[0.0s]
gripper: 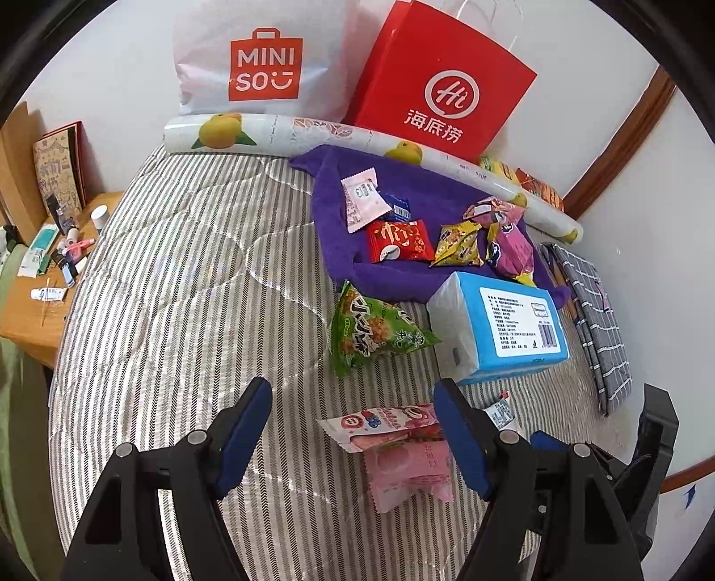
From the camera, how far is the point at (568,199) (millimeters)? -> It's about 588 mm away.
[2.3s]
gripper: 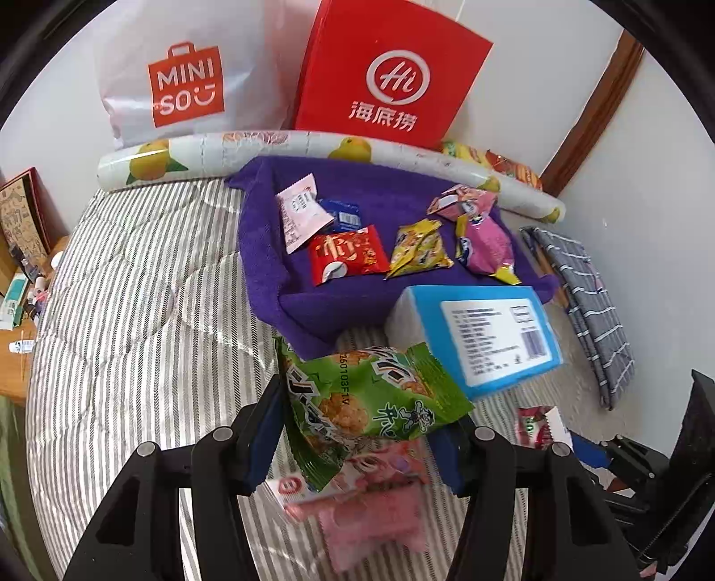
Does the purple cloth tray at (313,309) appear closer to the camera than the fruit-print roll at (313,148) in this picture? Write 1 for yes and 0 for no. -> 1
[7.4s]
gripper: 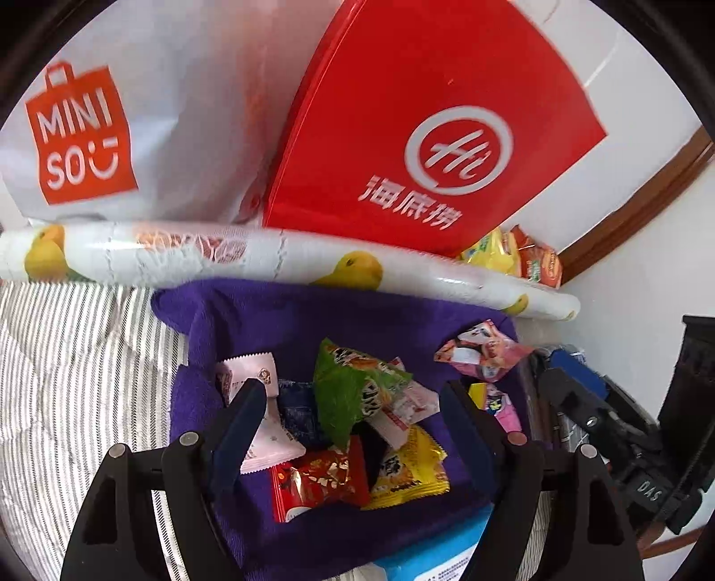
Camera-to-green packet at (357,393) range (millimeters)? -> The camera is 146 mm from the green packet at (357,393).
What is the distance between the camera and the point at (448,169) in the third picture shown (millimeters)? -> Depth: 178 mm.
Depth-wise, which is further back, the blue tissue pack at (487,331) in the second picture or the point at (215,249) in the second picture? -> I think the point at (215,249) in the second picture.
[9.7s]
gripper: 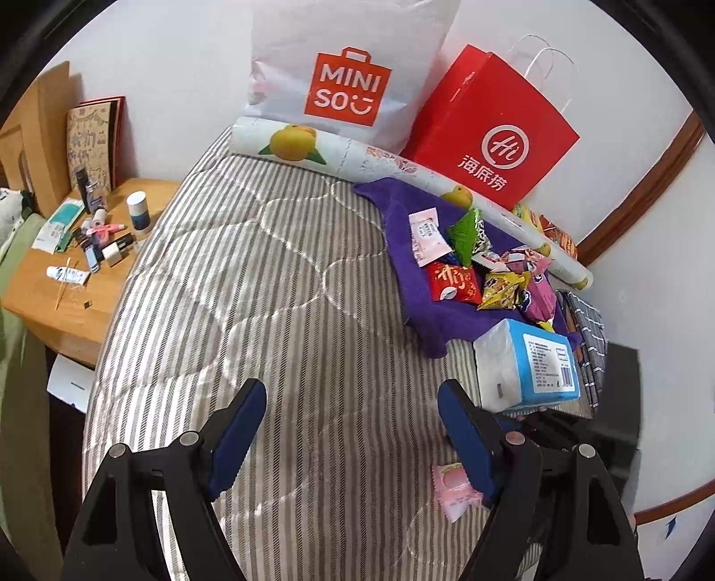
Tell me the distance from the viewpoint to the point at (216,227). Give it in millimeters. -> Approximately 235 mm.
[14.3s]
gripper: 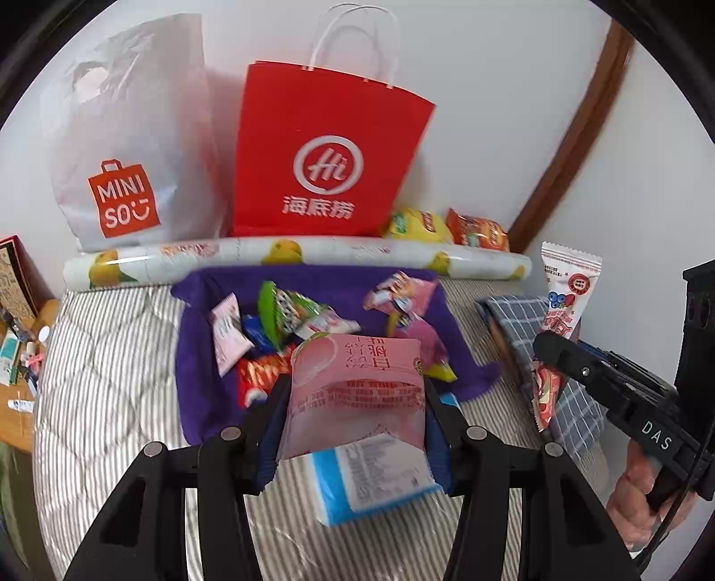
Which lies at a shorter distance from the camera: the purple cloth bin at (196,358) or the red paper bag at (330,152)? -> Looks like the purple cloth bin.
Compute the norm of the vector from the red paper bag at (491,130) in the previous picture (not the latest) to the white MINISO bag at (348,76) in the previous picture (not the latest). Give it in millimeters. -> roughly 222 mm
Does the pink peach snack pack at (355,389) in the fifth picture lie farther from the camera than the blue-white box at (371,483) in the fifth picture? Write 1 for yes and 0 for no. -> 0
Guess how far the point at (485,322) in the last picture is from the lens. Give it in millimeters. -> About 437 mm from the camera.
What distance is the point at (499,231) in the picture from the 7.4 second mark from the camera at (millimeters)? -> 362 mm, roughly.
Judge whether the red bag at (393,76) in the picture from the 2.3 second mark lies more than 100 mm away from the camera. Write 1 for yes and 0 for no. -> 1
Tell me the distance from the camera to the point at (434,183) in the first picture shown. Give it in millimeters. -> I'd say 361 mm.
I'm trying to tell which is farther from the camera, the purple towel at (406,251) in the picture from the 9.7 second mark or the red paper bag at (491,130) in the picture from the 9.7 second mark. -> I'd go with the red paper bag.
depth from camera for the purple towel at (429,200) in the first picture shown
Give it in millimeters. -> The purple towel at (429,200) in the first picture shown sits about 367 mm away.
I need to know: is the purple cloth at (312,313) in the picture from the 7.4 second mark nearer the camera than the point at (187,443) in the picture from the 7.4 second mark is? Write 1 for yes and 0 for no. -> 0
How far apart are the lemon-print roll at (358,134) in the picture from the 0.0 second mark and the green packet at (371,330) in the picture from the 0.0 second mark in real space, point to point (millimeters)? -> Somewhere around 264 mm.
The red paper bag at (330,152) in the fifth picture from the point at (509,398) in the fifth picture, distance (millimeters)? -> Straight line: 421 mm.
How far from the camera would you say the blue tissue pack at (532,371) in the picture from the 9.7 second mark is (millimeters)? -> I'd estimate 223 mm.
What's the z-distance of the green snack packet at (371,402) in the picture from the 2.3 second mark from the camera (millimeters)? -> Estimated at 97 mm.
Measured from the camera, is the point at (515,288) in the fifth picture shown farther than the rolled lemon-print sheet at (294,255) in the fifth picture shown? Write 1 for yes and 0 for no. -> 1
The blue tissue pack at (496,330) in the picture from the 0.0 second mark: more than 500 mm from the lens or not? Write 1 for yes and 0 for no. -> 0
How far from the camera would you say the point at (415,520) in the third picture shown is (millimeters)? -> I'd say 166 mm.
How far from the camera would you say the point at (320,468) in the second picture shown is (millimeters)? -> Looks like 110 mm.
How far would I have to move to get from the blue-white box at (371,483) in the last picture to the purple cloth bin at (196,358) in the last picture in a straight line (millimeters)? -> That's roughly 196 mm.
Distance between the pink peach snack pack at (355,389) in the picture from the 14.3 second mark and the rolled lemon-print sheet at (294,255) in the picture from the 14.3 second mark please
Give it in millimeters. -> I get 272 mm.
